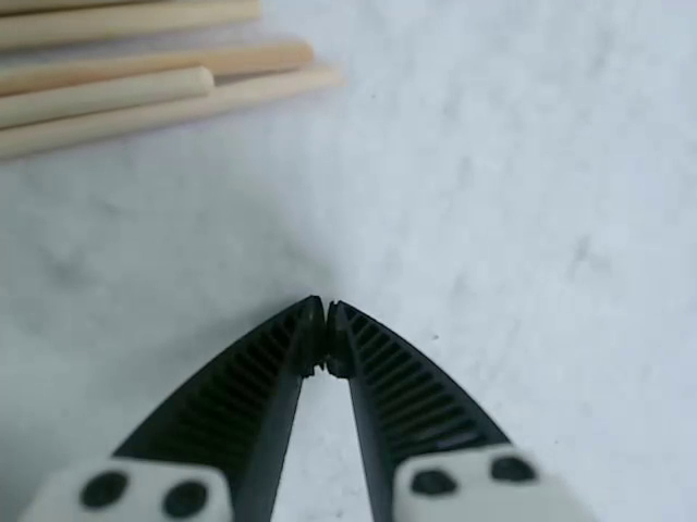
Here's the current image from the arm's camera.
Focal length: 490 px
**Question:** depth of the surface at (564, 196)
(Unit: mm) Reply in plain English.
**Answer:** Looks like 168 mm.

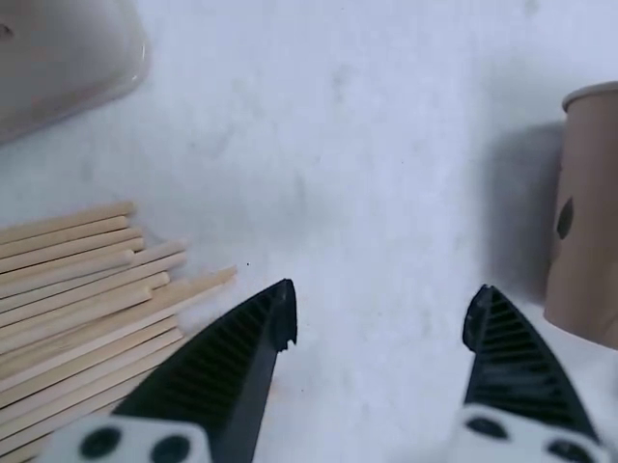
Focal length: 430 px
**Question:** depth of the surface at (328, 133)
(Unit: mm) Reply in plain English.
**Answer:** Looks like 194 mm.

